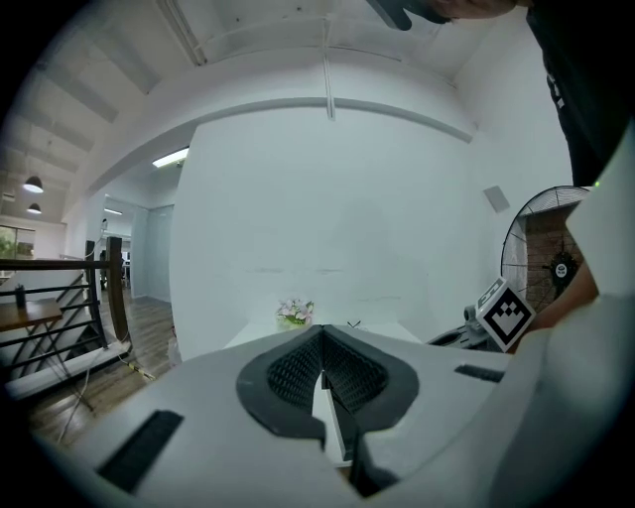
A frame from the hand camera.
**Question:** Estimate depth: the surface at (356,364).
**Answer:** Around 6.5 cm

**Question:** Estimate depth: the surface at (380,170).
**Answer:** Around 77.6 cm

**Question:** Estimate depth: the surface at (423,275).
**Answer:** Around 74.8 cm

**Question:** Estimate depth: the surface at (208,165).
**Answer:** Around 76.4 cm

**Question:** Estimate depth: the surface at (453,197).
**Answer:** Around 78.5 cm

